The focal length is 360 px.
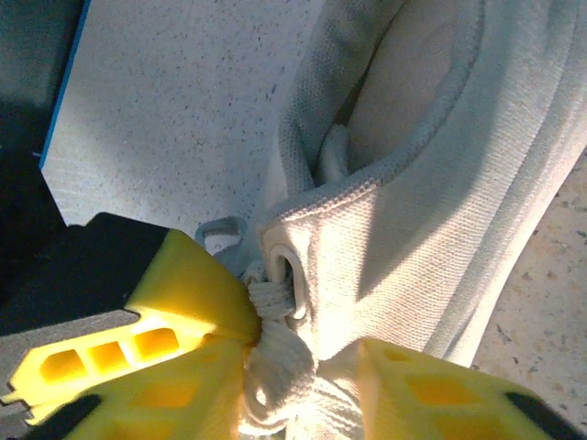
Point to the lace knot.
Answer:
(280, 368)

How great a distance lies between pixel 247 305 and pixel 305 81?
0.224ft

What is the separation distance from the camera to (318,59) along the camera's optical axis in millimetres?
103

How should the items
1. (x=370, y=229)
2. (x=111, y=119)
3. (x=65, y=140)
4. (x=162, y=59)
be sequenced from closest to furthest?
(x=370, y=229), (x=162, y=59), (x=111, y=119), (x=65, y=140)

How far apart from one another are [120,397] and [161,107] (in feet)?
0.94

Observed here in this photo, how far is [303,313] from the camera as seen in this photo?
0.316 feet

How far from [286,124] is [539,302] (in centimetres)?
10.5

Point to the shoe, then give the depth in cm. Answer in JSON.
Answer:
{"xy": [413, 230], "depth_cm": 8.6}

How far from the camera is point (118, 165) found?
1.145 ft

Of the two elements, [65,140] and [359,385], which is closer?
[359,385]

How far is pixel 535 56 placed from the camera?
80 mm

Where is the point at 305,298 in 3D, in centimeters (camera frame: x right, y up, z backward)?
(0.3, -1.9, -9.3)

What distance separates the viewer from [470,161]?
0.08 metres

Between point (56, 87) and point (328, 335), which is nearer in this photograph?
point (328, 335)

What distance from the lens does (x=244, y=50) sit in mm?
241

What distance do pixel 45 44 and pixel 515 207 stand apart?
24.47 inches

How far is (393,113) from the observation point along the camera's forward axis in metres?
0.13

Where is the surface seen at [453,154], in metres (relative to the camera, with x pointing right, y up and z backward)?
(0.035, 0.015, -0.079)

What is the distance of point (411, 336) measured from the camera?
10.2 centimetres
